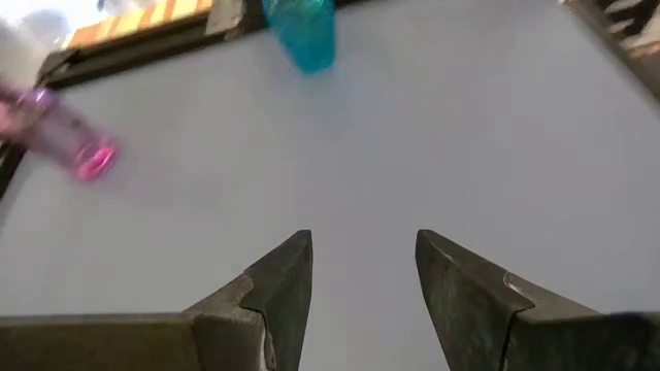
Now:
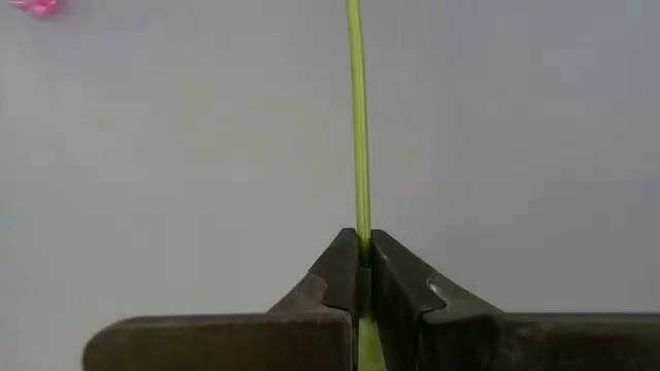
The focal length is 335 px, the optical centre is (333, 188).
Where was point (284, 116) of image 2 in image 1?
hidden
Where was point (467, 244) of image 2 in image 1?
out of view
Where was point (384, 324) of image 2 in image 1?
on the gripper
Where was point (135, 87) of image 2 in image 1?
[156, 256]
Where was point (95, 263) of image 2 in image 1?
out of view
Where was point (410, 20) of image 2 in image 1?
[399, 234]
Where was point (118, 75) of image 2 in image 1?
[143, 244]
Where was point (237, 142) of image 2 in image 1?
hidden
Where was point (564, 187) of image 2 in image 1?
out of view
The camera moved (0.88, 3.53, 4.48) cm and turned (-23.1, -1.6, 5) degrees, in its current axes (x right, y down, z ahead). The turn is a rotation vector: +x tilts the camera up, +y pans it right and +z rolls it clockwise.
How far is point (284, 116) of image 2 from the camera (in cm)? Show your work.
Same point in image 1: hidden, so can't triangulate
Depth: about 24.4 cm
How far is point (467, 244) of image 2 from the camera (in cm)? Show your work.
Same point in image 1: out of view, so can't triangulate
Depth: about 20.0 cm
